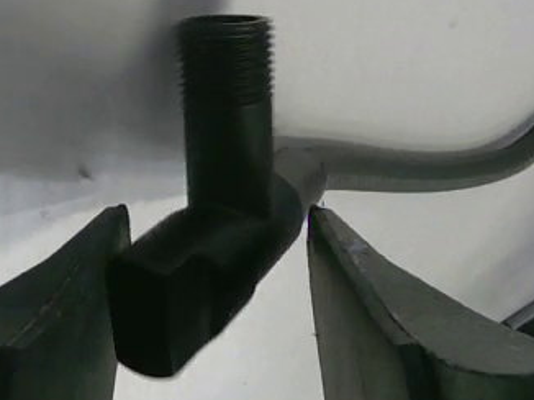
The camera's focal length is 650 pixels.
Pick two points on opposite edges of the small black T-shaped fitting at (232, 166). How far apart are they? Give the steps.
Physical span ≈ 7.0 cm
Edges: (175, 372), (271, 30)
Span in the image = √((271 - 175)² + (372 - 30)²) = 355 px
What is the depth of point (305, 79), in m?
0.193
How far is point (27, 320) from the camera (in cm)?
8.3
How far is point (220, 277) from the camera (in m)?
0.117
